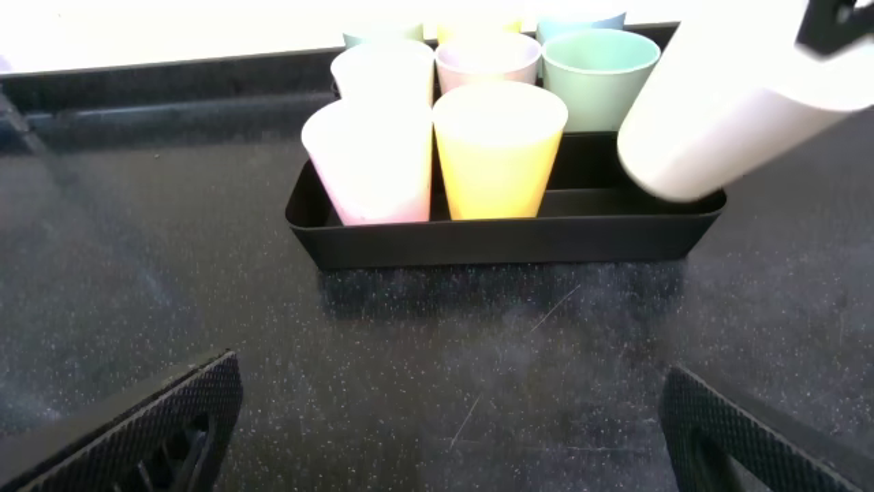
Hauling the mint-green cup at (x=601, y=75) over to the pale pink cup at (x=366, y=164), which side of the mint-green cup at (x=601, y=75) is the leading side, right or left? left
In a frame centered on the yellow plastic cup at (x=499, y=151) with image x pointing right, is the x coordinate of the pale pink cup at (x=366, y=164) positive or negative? negative
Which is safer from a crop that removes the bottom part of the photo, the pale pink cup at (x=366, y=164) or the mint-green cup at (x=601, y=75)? the mint-green cup
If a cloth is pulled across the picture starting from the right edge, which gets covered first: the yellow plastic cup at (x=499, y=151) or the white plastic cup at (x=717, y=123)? the white plastic cup
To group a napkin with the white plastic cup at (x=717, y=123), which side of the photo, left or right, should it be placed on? right
